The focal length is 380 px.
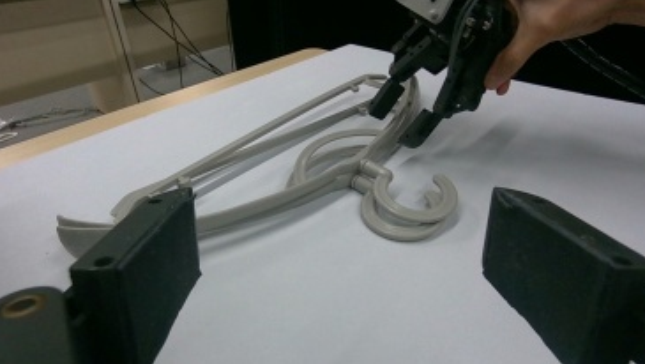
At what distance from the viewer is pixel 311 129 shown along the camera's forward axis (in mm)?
416

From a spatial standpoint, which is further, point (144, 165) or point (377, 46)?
point (377, 46)

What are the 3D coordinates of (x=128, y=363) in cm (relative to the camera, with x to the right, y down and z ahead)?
(-3.5, 3.3, 6.8)

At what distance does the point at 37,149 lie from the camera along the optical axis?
0.430m

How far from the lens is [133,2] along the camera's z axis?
142.1 centimetres

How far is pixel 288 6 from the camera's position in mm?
1344

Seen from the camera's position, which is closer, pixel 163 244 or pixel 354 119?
pixel 163 244

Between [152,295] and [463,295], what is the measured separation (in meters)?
0.212

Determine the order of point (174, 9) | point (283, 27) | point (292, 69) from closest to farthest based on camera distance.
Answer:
point (292, 69) → point (283, 27) → point (174, 9)

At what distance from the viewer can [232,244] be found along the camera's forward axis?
0.907ft

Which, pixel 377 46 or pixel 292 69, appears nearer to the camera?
pixel 292 69

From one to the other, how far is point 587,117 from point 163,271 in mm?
497

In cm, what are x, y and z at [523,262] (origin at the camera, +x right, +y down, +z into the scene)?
(4.5, 1.8, 8.7)

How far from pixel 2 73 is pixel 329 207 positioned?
4.996 feet

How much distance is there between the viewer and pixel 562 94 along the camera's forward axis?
487mm

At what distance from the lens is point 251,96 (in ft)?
1.654

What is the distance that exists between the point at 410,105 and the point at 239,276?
0.270m

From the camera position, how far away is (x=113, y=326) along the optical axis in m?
0.066

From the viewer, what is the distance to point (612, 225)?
0.295 metres

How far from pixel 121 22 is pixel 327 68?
4.007 feet

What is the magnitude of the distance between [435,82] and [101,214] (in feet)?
1.396

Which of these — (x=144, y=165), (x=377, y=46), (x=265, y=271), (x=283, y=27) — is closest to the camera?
(x=265, y=271)

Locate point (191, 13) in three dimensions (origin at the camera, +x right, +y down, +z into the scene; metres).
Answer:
(-0.552, -0.713, 1.596)
